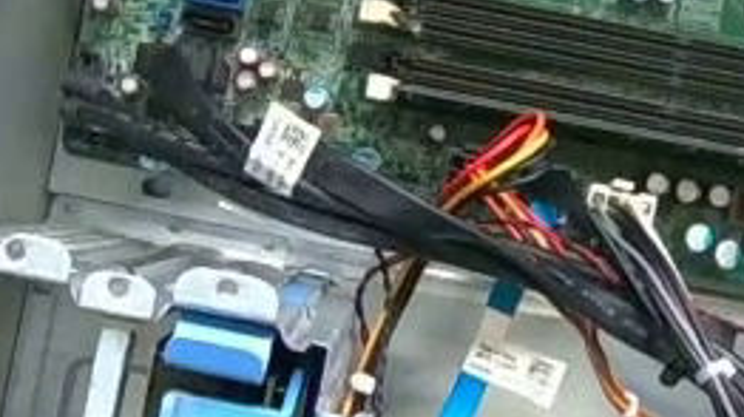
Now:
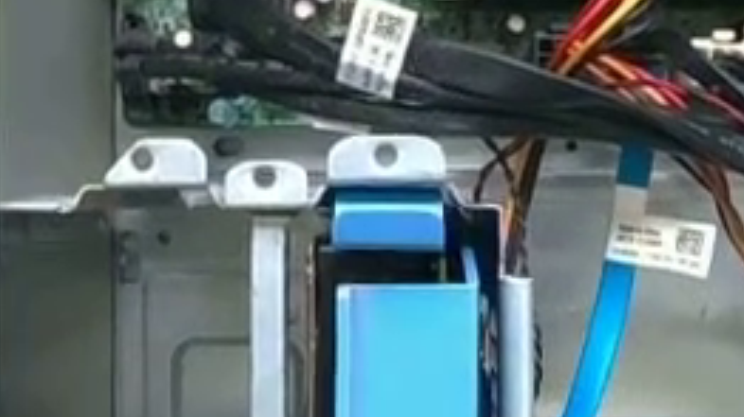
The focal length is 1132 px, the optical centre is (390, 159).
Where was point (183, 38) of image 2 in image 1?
[129, 84]
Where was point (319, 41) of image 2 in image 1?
[235, 131]
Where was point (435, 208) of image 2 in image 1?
[264, 344]
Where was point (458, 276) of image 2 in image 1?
[278, 402]
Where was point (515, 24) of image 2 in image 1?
[436, 133]
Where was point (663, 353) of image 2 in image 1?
out of view
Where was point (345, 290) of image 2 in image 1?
[171, 398]
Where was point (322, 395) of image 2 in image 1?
out of view
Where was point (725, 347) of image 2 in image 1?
out of view
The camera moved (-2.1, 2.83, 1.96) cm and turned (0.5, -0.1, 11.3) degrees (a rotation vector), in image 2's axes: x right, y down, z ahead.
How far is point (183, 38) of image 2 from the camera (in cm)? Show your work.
Same point in image 1: (129, 84)
Lens distortion: small
Corrected for the turn = (129, 84) rotated by (-0.5, 0.1, -11.3) degrees = (122, 146)
Parallax in y = 146 - 38 = 108 px
Pixels from centre = 146 - 159 = -13 px
Depth = (focal length * move down - pixels from centre * move ahead) / parallax = (1132 * 2.83 - (-13) * 1.96) / 108 = (3203.56 - (-25.48)) / 108 = 3229.04 / 108 = 29.9 cm
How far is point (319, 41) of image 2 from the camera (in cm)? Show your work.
Same point in image 1: (235, 131)
Lens distortion: small
Corrected for the turn = (235, 131) rotated by (-0.5, 0.1, -11.3) degrees = (235, 172)
Parallax in y = 172 - 41 = 131 px
Pixels from centre = 172 - 159 = 13 px
Depth = (focal length * move down - pixels from centre * move ahead) / parallax = (1132 * 2.83 - 13 * 1.96) / 131 = (3203.56 - 25.48) / 131 = 3178.08 / 131 = 24.3 cm
